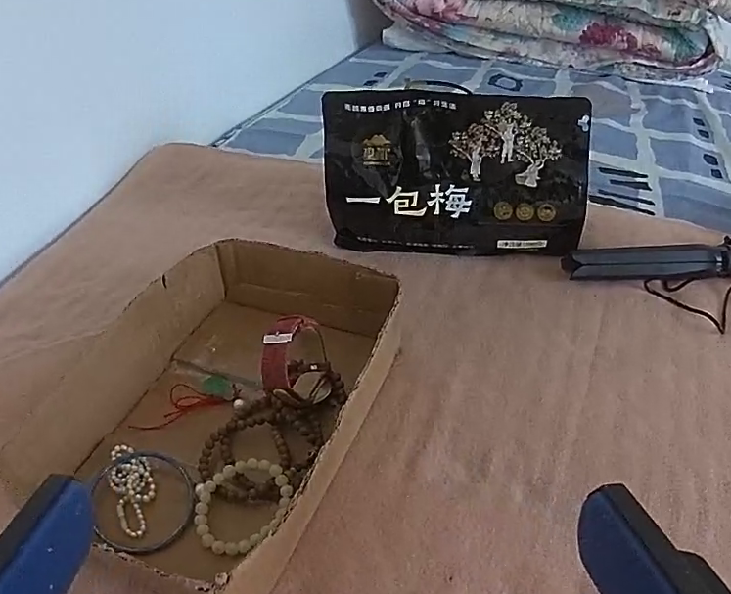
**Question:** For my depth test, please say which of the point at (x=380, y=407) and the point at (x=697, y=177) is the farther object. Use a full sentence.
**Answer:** Checking the point at (x=380, y=407) against the point at (x=697, y=177), the farther from the camera turns out to be the point at (x=697, y=177).

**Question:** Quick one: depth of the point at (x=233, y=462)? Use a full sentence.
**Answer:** The distance between the lens and the point at (x=233, y=462) is 36.4 centimeters.

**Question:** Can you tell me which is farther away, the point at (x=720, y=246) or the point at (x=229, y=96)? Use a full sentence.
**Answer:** When the point at (x=720, y=246) and the point at (x=229, y=96) are compared by camera distance, the farther is the point at (x=229, y=96).

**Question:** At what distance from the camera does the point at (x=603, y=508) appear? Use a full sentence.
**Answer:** The point at (x=603, y=508) appears at a camera distance of 10.0 centimeters.

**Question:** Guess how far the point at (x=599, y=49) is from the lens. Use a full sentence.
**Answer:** The range from the camera to the point at (x=599, y=49) is 107.0 centimeters.

